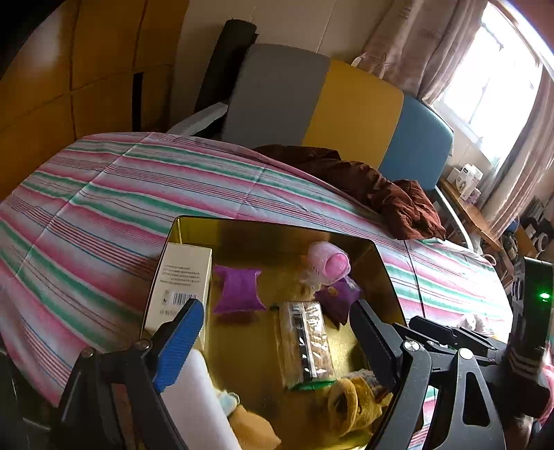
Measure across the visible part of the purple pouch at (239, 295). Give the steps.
True span ~ 4.7 cm
Endpoints: (239, 268), (239, 311)
Span in pixels = 311 - 268 = 43 px
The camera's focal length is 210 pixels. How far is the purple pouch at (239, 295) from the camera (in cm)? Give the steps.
Distance from the camera = focal length * true span / span in pixels = 210 * 4.7 / 43 = 23.0 cm
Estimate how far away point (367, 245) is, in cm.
29.6
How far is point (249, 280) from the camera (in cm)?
22.8
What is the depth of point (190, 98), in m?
1.023
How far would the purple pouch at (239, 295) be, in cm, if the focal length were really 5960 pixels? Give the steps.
Distance from the camera = focal length * true span / span in pixels = 5960 * 4.7 / 43 = 651.4 cm
